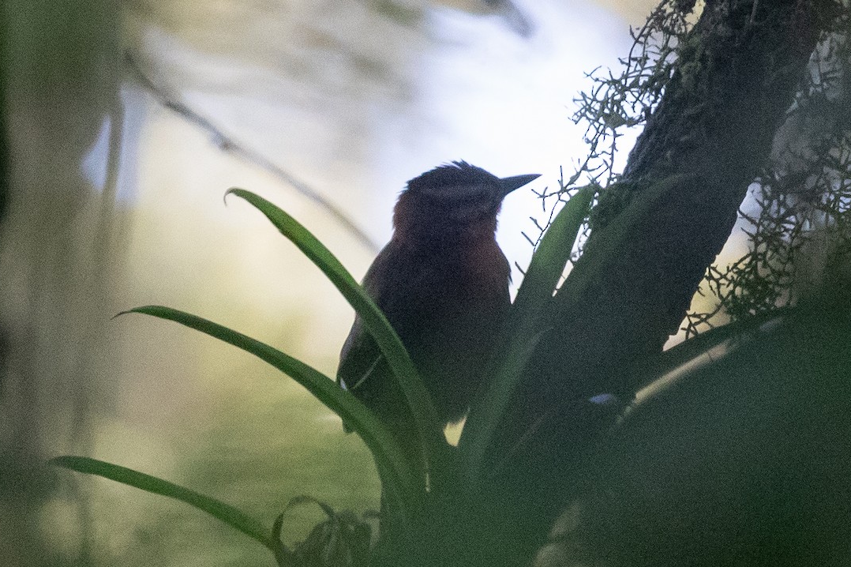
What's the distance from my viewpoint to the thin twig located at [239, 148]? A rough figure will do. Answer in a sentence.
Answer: It's about 13 inches away.
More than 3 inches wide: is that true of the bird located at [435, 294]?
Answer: No
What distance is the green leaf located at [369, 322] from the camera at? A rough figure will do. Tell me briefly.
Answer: Looks like 12 inches.
